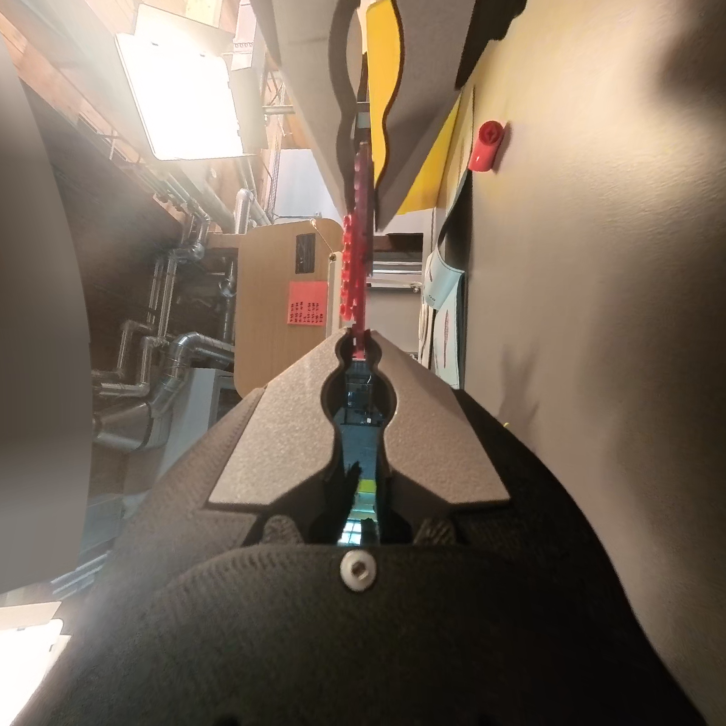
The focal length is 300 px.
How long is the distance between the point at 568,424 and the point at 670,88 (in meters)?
0.095

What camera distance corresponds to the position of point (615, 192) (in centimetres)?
9.1

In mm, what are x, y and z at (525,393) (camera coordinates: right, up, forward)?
(76, -14, 142)

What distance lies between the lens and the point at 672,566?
67 millimetres

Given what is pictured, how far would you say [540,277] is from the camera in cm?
13.3

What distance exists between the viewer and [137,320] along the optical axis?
9.546ft

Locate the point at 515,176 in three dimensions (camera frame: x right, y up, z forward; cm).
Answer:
(8.5, 10.4, 17.0)

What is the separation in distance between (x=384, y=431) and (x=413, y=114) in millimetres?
113

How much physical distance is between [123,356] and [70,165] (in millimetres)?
1425

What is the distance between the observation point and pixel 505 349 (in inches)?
6.63

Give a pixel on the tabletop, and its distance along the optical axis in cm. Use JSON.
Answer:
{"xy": [589, 275], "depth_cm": 10.1}

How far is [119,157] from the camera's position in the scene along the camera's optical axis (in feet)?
9.050

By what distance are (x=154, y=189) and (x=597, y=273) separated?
358.3 cm

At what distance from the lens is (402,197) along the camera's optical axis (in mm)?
139

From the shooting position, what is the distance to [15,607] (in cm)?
70.6

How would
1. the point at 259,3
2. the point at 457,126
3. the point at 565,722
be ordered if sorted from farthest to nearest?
the point at 457,126
the point at 259,3
the point at 565,722

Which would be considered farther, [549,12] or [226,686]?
[549,12]

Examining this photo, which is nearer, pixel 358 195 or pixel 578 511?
pixel 578 511
